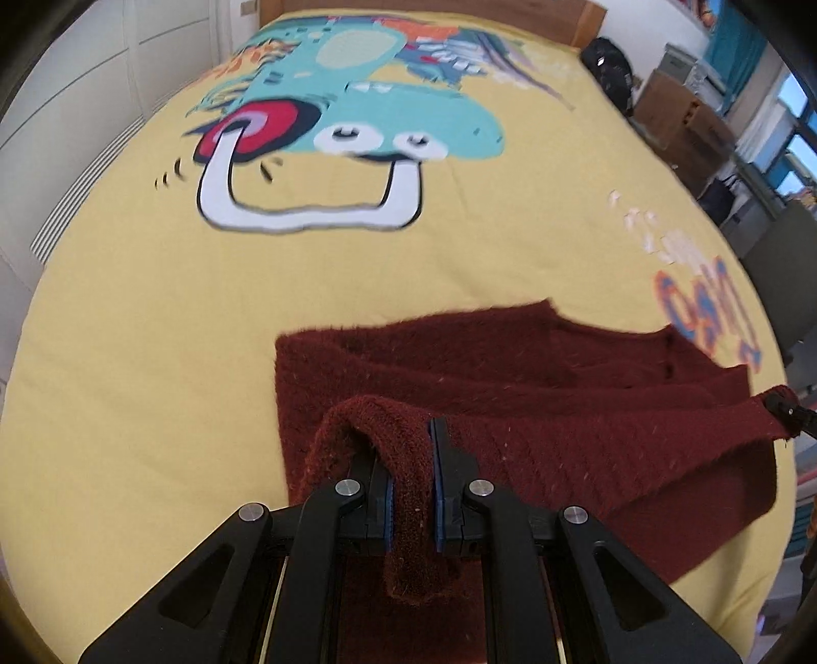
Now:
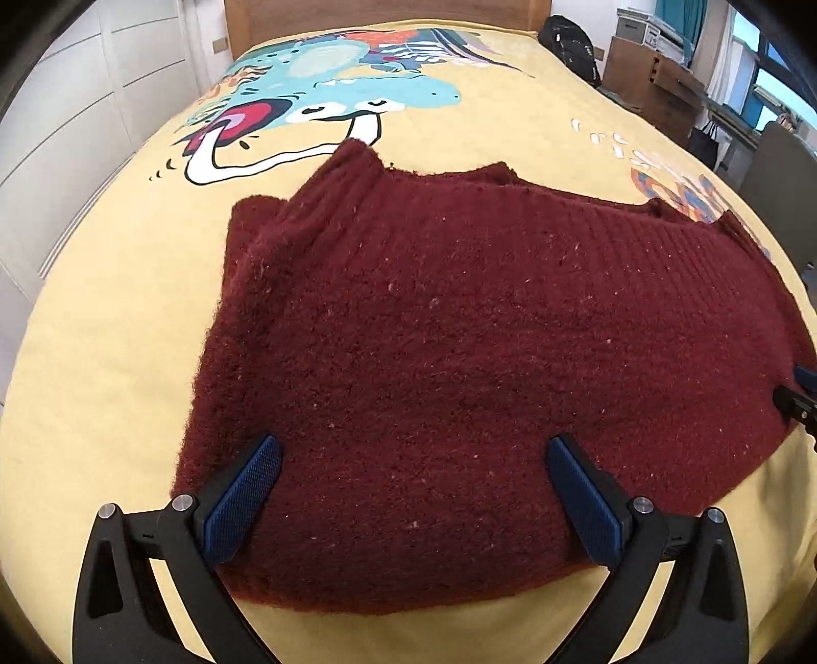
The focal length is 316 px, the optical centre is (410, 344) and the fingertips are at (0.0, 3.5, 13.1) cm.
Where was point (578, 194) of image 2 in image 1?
[605, 328]
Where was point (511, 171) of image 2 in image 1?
[553, 310]
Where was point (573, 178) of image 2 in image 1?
[604, 290]
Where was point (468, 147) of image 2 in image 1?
[512, 236]
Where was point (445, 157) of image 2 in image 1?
[489, 254]
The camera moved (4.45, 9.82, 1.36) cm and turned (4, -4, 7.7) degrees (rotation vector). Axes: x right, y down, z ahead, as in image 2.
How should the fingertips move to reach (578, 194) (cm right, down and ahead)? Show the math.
In image 1: (605, 328)
Lens distortion: too large to triangulate
Estimated depth ≈ 22.0 cm
Right of the camera ≈ 14.4 cm
Down from the camera ≈ -12.8 cm
From the fingertips = (right, down, depth) - fingertips = (14.4, -12.8, 22.0) - (0.0, 3.5, 13.1) = (14.4, -16.3, 8.9) cm
If I closed now, would that point be between the fingertips? no
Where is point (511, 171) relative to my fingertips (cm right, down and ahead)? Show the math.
In image 1: (553, 310)
Lens distortion: too large to triangulate
Estimated depth ≈ 19.5 cm
Right of the camera ≈ 7.3 cm
Down from the camera ≈ -12.5 cm
From the fingertips = (right, down, depth) - fingertips = (7.3, -12.5, 19.5) - (0.0, 3.5, 13.1) = (7.3, -16.0, 6.4) cm
If I closed now, would that point be between the fingertips? no
